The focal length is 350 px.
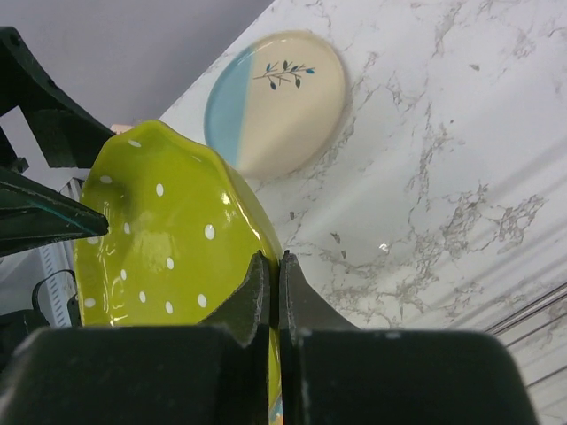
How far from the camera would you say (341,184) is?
0.397 meters

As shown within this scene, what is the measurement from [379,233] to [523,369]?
6.59 inches

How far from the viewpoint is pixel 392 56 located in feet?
1.314

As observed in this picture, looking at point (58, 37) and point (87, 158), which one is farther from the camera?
point (58, 37)

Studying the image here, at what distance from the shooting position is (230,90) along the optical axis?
1.626 feet

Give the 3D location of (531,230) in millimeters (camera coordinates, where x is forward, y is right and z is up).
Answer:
(305, 221, -15)

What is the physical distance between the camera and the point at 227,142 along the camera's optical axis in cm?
48.2

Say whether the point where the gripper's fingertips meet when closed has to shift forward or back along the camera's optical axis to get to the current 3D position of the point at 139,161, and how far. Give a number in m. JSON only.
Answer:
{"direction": "forward", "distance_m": 0.066}

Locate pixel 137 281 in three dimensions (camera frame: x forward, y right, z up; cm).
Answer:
(23.9, -10.0, -4.7)

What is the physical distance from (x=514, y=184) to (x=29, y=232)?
0.383 m

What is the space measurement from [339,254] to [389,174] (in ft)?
0.333

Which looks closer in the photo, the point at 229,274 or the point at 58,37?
the point at 229,274

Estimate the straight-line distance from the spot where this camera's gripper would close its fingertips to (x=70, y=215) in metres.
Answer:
0.132

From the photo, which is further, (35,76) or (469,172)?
(469,172)

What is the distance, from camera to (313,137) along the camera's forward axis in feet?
1.384

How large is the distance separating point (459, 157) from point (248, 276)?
0.307 metres

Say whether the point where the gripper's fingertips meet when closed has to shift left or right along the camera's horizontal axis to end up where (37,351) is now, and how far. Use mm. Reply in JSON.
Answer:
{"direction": "left", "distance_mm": 22}

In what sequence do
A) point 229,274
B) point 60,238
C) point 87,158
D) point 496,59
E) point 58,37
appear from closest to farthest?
point 229,274 < point 60,238 < point 87,158 < point 496,59 < point 58,37

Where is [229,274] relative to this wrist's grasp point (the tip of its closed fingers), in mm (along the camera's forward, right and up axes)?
(28, -25, -10)

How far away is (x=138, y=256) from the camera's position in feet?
0.777

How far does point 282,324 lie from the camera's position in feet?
0.256

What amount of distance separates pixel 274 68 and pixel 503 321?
1.292ft

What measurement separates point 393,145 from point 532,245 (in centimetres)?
16.1

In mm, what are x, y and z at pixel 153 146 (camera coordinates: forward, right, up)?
(200, -74, 39)

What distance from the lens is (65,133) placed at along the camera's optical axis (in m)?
0.259

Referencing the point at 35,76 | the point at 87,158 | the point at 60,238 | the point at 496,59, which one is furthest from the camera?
the point at 496,59

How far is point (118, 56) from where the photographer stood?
0.516 m
